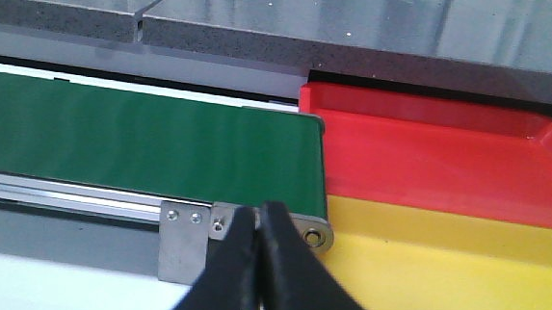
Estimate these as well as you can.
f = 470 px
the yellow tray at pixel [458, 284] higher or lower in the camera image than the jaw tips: lower
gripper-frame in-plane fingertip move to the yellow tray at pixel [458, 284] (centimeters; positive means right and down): (15, 18)
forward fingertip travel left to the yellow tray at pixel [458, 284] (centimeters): 20
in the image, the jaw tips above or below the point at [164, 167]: below
